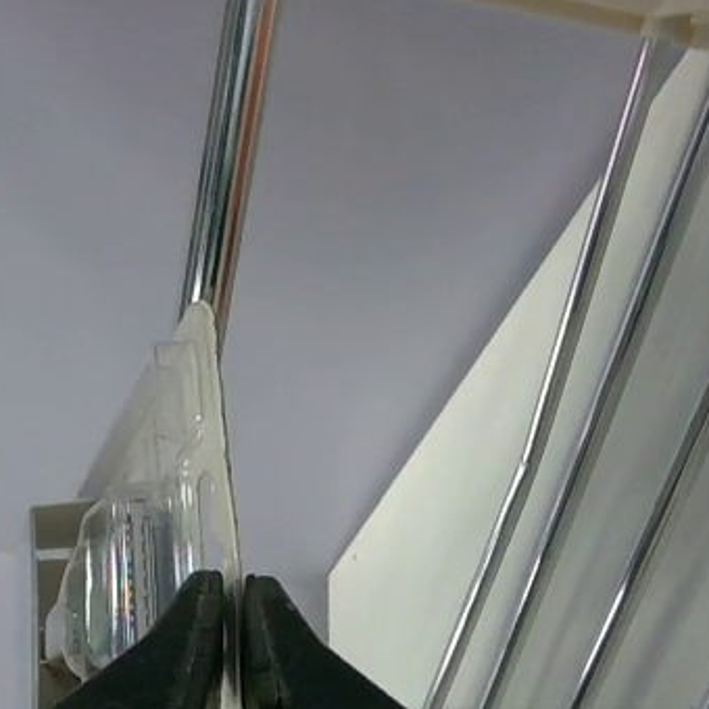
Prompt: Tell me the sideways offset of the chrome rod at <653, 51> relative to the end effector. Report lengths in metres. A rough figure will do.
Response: 0.17 metres right

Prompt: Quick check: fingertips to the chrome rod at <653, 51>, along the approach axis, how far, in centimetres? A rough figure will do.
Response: 26 centimetres

